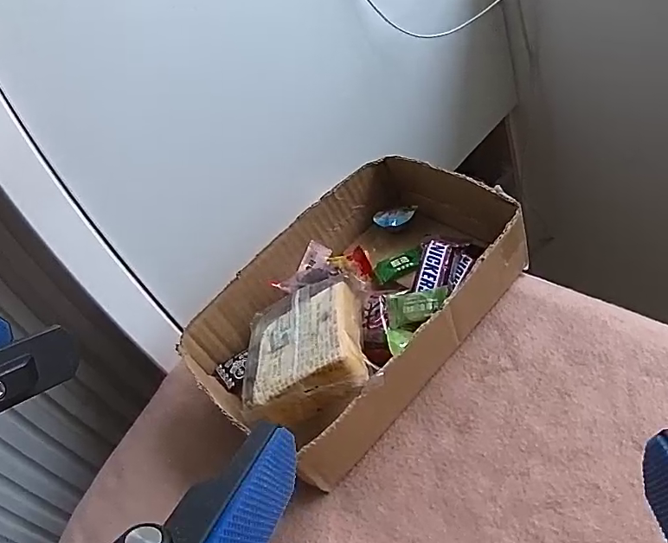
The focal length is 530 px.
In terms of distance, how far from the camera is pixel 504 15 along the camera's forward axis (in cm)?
71.0

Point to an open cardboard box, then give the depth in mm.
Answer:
(479, 271), 367 mm

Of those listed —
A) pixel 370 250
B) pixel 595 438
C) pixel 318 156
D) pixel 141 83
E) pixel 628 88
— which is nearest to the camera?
pixel 595 438

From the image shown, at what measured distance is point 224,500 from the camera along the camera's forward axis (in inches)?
3.65

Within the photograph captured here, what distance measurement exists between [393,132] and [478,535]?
0.479 m

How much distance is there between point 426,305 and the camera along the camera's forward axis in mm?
381

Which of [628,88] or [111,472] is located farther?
[628,88]

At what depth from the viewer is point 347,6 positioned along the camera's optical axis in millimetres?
519

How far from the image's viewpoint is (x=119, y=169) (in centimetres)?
41.8

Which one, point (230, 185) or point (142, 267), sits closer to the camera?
point (142, 267)

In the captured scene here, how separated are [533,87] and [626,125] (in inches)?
6.45

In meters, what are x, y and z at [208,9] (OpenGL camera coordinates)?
(-0.121, 0.224, -0.419)

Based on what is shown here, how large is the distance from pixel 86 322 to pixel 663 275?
3.016ft

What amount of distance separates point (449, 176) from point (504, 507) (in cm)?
27.0

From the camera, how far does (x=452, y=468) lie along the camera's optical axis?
0.335 m

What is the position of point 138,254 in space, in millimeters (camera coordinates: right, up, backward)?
(-176, 16, -454)

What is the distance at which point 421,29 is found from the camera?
0.609m

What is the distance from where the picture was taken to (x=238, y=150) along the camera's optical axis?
0.495 m

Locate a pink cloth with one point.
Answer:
[549, 524]
